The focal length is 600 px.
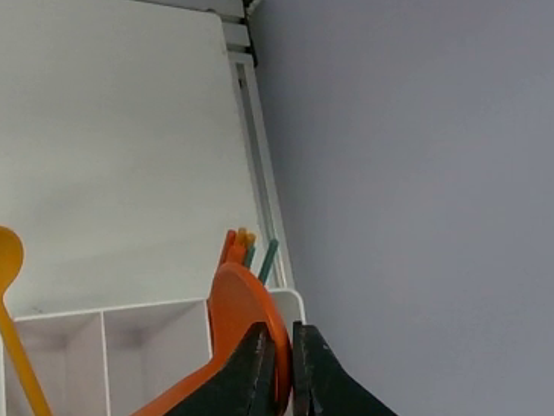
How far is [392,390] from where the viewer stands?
0.444 meters

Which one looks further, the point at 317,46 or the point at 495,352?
the point at 317,46

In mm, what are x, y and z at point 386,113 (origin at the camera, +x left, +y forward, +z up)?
(-81, 449, 70)

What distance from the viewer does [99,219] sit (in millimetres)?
420

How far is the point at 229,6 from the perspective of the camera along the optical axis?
1.839ft

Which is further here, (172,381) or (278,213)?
(278,213)

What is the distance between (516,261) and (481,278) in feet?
0.090

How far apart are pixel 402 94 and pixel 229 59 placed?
18.0cm

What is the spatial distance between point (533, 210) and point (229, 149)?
0.244 meters

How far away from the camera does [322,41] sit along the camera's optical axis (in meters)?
0.507

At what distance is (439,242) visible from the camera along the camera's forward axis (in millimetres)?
408

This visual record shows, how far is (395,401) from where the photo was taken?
44.1 cm

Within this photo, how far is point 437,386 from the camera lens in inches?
16.05

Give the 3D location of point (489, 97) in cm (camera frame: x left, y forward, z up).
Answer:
(-13.2, 37.4, 6.8)

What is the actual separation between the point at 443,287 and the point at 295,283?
0.547 ft

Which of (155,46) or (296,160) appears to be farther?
(296,160)

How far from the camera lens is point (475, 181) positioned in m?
0.383

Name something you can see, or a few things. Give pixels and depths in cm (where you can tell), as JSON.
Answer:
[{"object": "white containers", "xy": [105, 346]}, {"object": "orange spoon", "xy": [239, 316]}, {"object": "side wall", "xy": [530, 164], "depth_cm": 35.1}]
